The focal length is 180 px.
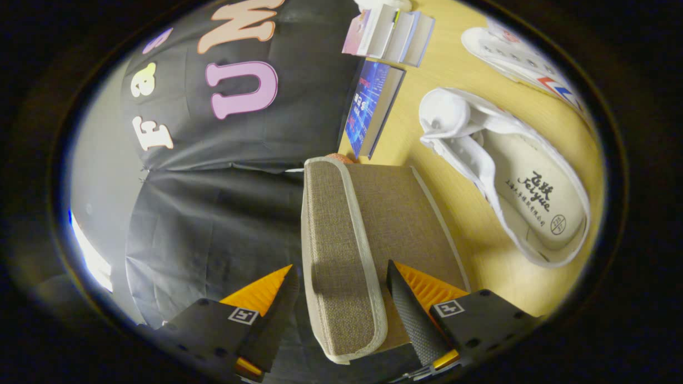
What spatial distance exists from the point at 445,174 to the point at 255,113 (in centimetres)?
76.4

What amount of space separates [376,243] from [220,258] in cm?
70.4

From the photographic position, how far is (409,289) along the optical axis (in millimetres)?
94

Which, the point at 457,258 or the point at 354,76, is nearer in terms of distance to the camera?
the point at 457,258

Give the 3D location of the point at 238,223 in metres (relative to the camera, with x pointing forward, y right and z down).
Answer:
(0.683, -0.443, 0.149)

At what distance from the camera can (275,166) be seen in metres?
0.91

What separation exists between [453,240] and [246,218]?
75.8 cm

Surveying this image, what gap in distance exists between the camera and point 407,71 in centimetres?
26.6

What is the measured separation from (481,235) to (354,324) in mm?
163

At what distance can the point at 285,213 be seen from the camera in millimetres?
774

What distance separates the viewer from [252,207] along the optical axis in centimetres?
74.7

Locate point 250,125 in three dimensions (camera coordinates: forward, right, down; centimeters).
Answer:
(69.7, -40.5, -34.6)

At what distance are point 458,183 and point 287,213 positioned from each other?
71.0 centimetres

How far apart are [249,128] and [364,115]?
1.895ft

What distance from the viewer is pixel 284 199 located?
81.3cm

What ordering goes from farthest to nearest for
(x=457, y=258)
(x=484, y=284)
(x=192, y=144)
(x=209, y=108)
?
(x=192, y=144), (x=209, y=108), (x=457, y=258), (x=484, y=284)

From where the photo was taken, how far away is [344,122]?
0.77m

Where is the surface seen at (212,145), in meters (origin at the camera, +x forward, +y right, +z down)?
(0.717, -0.646, -0.273)

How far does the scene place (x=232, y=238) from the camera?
63.4cm

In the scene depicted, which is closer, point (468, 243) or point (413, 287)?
point (413, 287)

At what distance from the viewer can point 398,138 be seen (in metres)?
0.33

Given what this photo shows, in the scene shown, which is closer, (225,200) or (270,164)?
(225,200)

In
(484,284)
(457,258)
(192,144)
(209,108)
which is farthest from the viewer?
(192,144)
